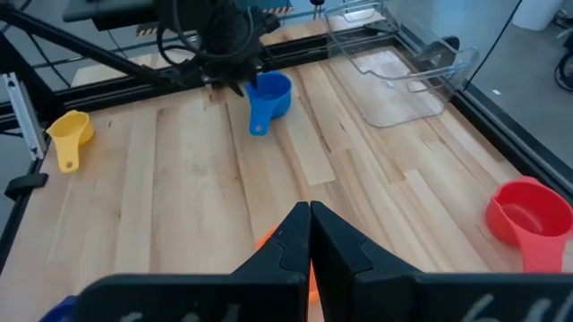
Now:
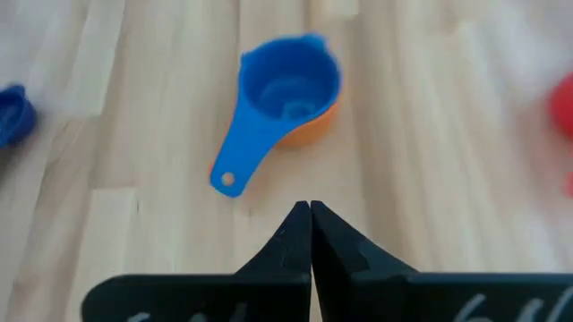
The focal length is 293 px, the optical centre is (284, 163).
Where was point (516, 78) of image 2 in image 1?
[460, 205]
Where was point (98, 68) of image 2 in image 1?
[137, 261]
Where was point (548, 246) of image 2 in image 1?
out of view
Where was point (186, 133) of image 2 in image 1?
hidden
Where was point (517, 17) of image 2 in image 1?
[443, 159]
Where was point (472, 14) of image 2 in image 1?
[413, 163]
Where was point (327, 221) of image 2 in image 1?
on the gripper
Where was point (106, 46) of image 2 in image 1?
[141, 239]
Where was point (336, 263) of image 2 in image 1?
on the gripper
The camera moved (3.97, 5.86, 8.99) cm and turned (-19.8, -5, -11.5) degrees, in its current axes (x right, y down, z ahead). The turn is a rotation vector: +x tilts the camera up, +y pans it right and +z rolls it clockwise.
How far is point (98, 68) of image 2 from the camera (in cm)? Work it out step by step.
Match in image 1: (137, 261)
Lens distortion: small
Corrected for the turn = (137, 261) rotated by (19.8, 5, 11.5) degrees = (167, 129)
Shift in x = 167 − 98 = 69 px
Pixels from centre = 167 − 284 = -117 px
Depth = (focal length × move right − pixels from centre × move ahead) / shift = (293 × 3.97 − (-117) × 8.99) / 69 = (1163.21 − (-1051.83)) / 69 = 2215.04 / 69 = 32.1 cm
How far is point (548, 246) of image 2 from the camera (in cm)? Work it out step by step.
Match in image 1: out of view, so can't triangulate
Estimated depth ≈ 23.3 cm
